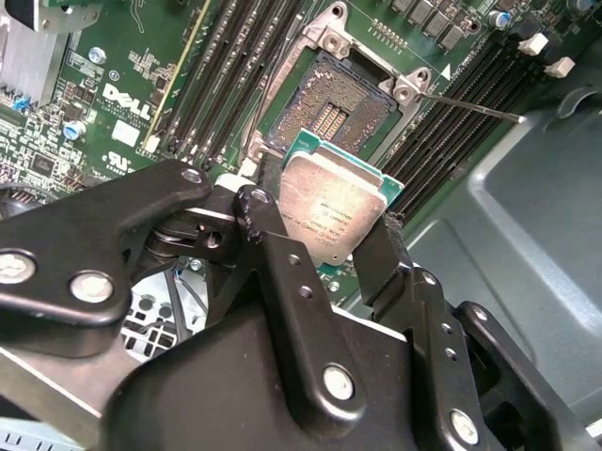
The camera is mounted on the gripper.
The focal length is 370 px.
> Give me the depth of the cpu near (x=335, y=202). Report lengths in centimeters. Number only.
14.0
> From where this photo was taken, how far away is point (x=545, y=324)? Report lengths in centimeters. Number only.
14.7
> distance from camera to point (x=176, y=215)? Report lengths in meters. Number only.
0.103
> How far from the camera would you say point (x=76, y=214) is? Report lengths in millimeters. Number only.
75
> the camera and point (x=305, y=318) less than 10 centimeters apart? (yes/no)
yes
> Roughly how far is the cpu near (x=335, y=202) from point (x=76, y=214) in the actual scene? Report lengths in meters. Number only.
0.087
